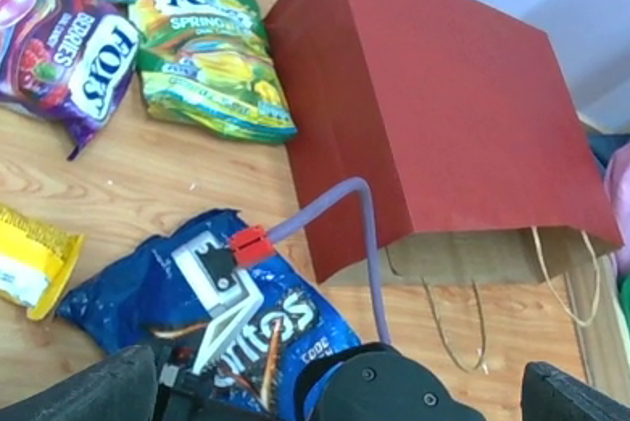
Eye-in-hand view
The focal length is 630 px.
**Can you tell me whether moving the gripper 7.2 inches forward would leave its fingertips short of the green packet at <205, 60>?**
Yes

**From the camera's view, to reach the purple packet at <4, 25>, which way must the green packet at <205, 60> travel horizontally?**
Left

